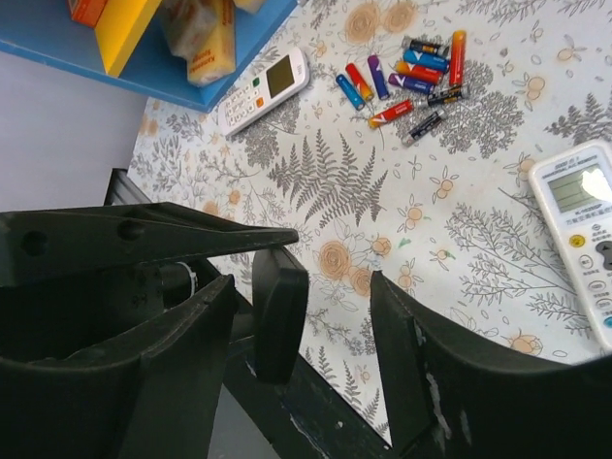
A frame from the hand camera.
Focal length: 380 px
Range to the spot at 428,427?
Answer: Maybe 7.5 cm.
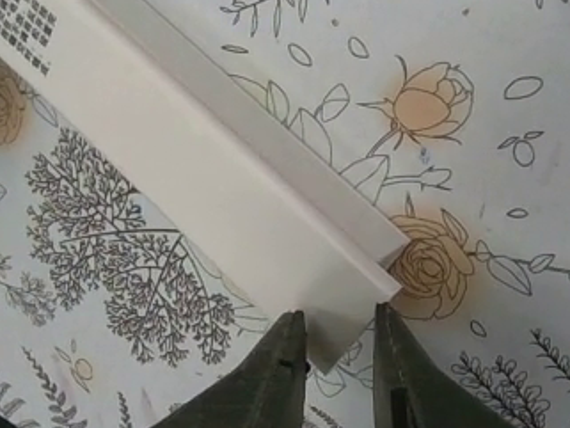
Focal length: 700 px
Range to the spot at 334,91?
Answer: Maybe 16.9 cm.
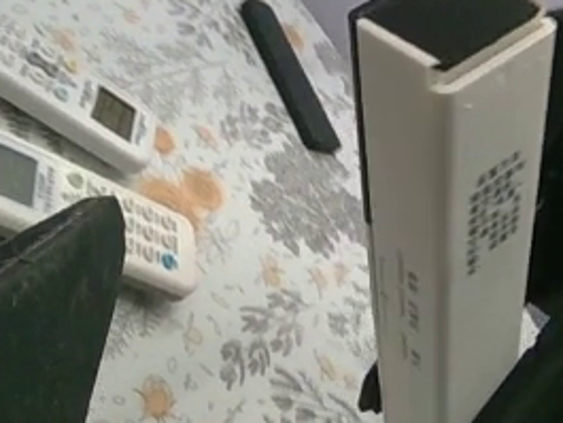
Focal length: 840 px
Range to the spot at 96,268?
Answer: Maybe 14.0 cm.
